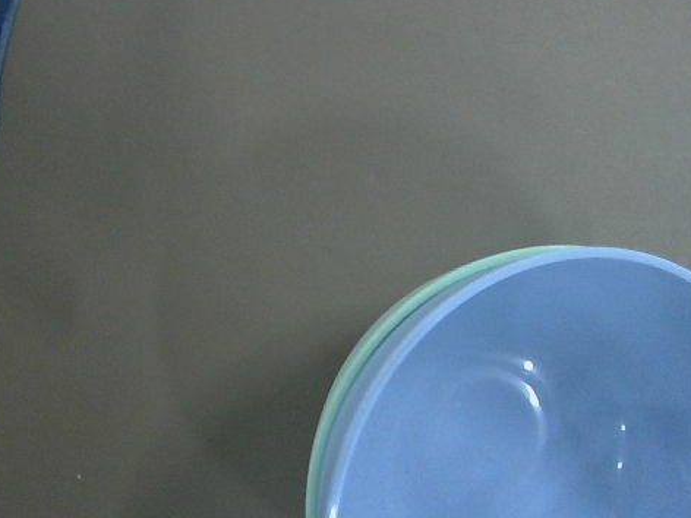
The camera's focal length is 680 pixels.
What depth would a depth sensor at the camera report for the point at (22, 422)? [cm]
Approx. 23.5 centimetres
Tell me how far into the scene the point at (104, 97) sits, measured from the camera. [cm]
Approx. 23.5 centimetres
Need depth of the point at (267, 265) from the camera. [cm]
Approx. 24.7 centimetres
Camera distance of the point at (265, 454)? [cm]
Approx. 25.1 centimetres
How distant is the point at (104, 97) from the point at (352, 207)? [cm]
Approx. 9.6 centimetres
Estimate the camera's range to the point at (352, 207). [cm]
Approx. 25.2 centimetres
